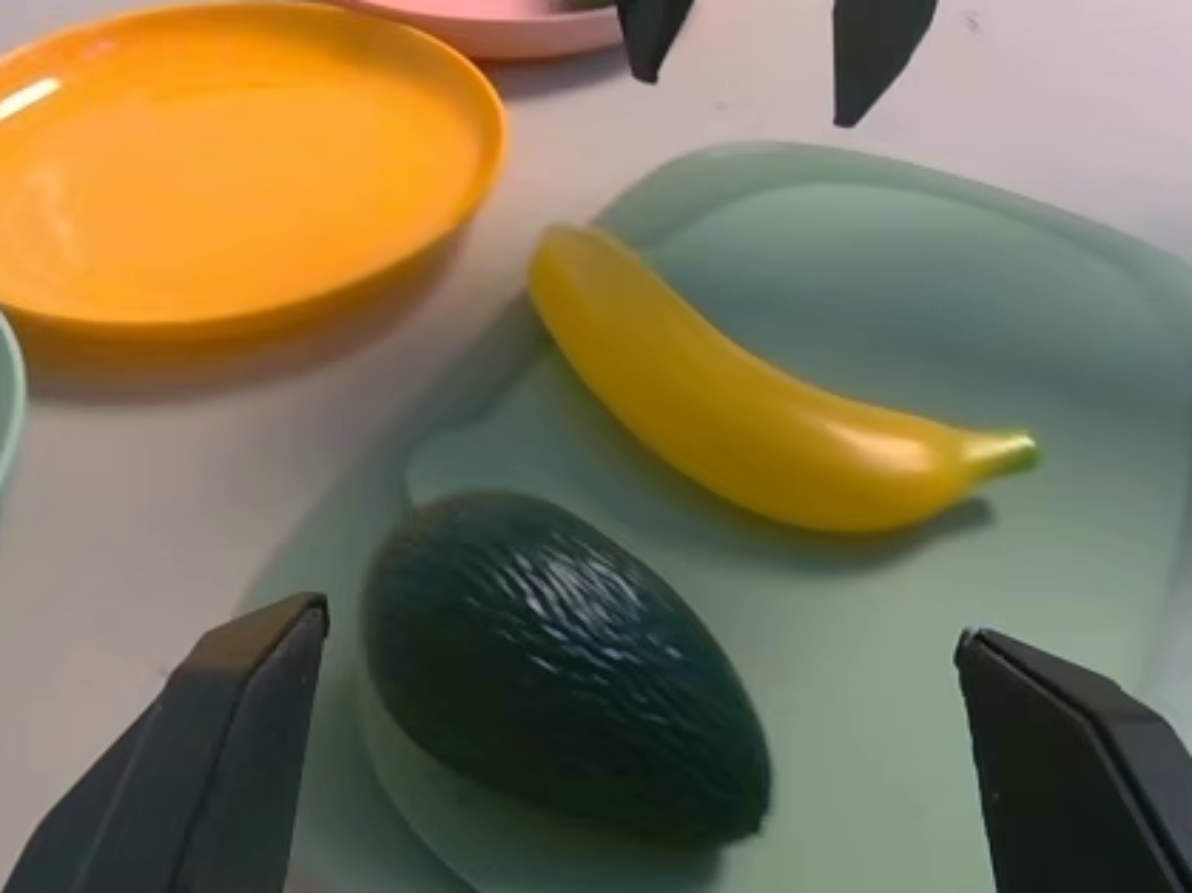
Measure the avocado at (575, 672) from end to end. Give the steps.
Real size ≈ 8.7 cm
Edges: (371, 570), (770, 770)
Size in pixels = √((770 − 371)² + (770 − 570)²) = 446 px
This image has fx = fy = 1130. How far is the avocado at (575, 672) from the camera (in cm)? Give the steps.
Distance = focal length × real size / size in pixels = 1130 × 8.7 / 446 = 22.0 cm
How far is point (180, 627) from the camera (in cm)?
28.1
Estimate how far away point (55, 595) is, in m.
0.289
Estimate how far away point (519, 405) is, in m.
0.321
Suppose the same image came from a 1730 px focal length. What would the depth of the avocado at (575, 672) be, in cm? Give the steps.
Distance = focal length × real size / size in pixels = 1730 × 8.7 / 446 = 33.7 cm
